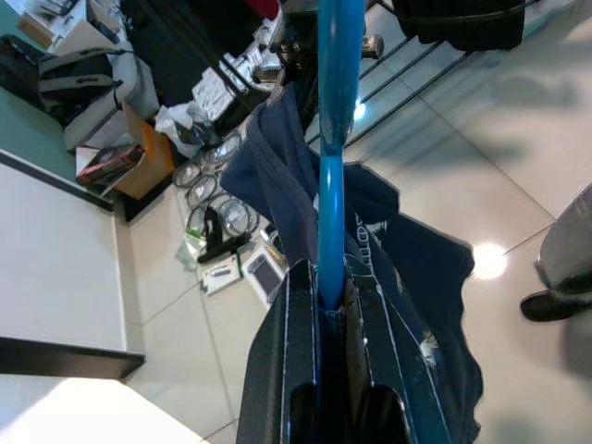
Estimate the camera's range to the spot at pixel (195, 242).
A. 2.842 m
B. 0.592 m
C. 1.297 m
C

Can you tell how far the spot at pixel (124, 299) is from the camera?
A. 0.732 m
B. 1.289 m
B

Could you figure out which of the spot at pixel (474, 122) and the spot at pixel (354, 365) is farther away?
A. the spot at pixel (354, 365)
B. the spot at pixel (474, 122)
B

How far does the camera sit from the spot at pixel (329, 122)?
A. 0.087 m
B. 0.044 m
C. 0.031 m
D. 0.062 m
A

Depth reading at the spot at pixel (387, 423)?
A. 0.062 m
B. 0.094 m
A

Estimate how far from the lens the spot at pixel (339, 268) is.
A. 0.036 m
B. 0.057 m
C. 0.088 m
C

